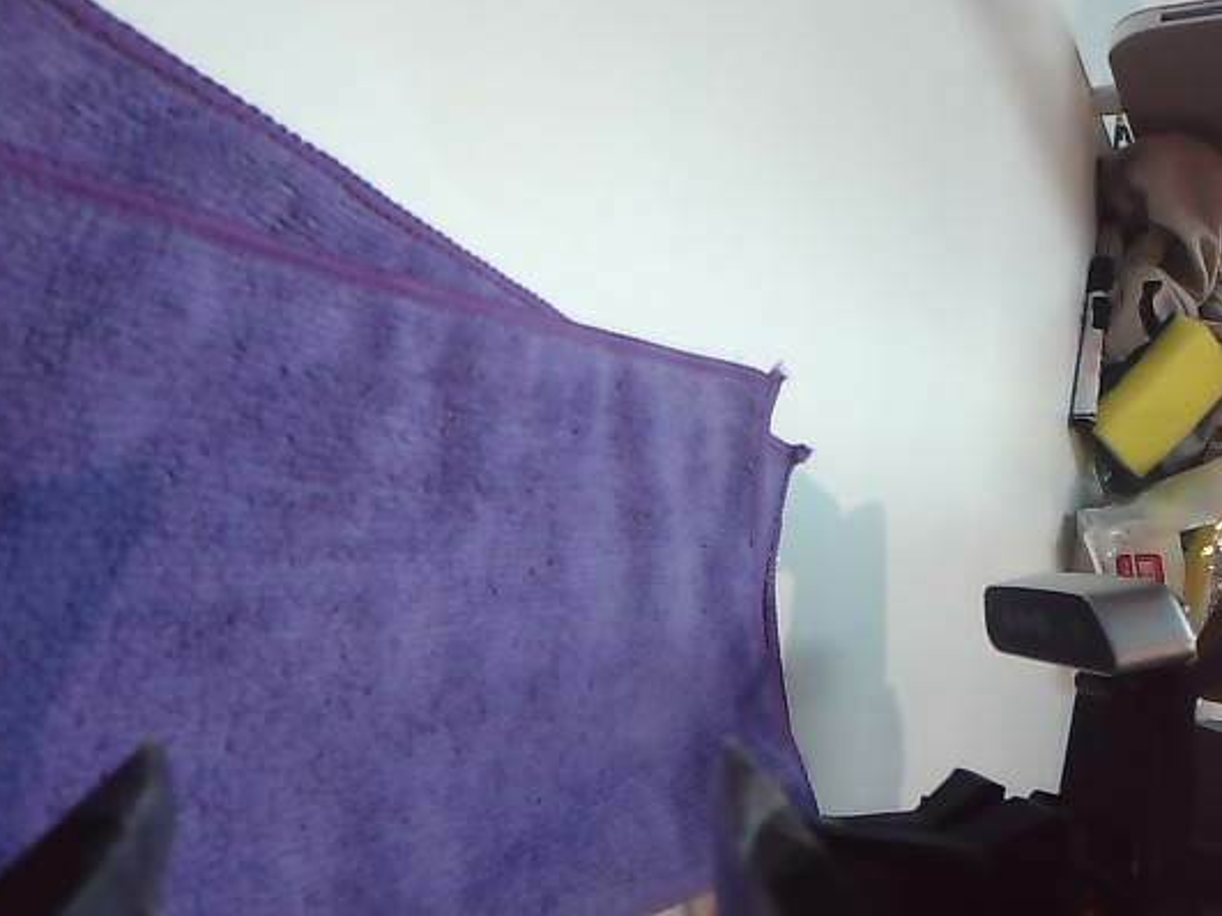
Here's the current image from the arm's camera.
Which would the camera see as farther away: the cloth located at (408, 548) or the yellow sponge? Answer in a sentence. Looking at the cloth located at (408, 548) and the yellow sponge, the one further back is the yellow sponge.
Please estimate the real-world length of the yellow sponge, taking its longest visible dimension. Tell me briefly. The length of the yellow sponge is about 10.7 centimeters.
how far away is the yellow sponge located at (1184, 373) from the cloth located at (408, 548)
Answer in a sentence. The estimated distance from the yellow sponge located at (1184, 373) to the cloth located at (408, 548) is 72.3 centimeters.
